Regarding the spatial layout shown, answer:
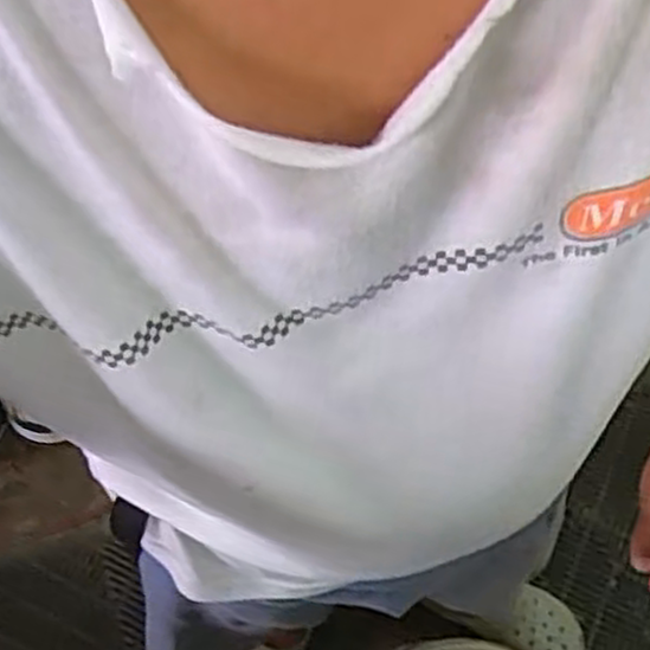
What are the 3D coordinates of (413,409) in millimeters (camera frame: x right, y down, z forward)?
(36, 35, 372)

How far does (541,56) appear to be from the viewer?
0.256 m

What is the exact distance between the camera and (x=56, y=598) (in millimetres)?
1397

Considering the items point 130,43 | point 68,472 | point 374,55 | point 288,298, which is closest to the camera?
point 130,43

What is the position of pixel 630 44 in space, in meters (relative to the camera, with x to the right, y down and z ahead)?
(0.082, -0.075, 0.258)

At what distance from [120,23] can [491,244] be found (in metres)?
0.147

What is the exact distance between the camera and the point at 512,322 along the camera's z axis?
345 millimetres

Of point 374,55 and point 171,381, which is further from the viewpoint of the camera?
point 171,381

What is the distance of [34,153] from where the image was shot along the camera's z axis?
9.82 inches

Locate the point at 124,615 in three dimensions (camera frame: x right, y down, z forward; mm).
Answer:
(-326, 475, 1412)

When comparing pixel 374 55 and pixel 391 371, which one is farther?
pixel 391 371

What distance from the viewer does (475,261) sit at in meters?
0.316

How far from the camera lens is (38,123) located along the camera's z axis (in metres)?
0.240

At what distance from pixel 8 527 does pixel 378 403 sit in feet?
4.162

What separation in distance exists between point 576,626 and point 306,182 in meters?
1.329

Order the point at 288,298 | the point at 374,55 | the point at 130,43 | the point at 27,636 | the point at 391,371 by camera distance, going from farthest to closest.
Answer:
the point at 27,636 > the point at 391,371 > the point at 288,298 > the point at 374,55 > the point at 130,43

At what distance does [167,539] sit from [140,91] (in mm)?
428

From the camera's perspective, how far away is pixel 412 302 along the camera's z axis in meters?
0.332

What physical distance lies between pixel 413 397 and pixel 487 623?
42.86 inches

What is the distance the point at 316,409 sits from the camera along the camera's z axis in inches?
14.26

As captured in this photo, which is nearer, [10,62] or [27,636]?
[10,62]

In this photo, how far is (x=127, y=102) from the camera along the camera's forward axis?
23.9 cm

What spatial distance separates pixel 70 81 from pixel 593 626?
1.429 metres
